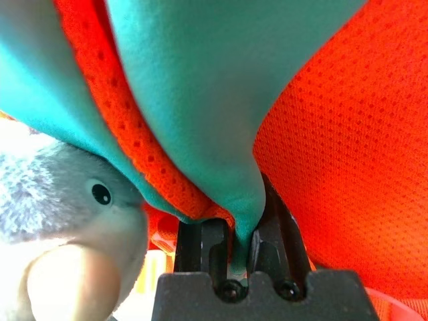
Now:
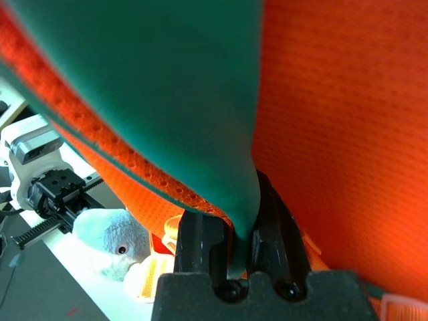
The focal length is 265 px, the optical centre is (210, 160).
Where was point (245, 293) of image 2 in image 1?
on the gripper
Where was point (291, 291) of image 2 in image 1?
on the gripper
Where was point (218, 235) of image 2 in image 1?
on the gripper
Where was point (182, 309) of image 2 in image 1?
on the gripper
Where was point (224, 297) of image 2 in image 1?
on the gripper
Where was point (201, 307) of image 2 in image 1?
on the gripper
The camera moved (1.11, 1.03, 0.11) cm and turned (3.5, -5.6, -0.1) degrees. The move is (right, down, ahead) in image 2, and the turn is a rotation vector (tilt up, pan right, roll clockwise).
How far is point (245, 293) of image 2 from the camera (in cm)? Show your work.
Match in image 1: it moves with the camera, so can't triangulate
Depth by eye ≈ 6.4 cm
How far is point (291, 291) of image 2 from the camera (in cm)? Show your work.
Match in image 1: it moves with the camera, so can't triangulate
Depth by eye ≈ 6.5 cm
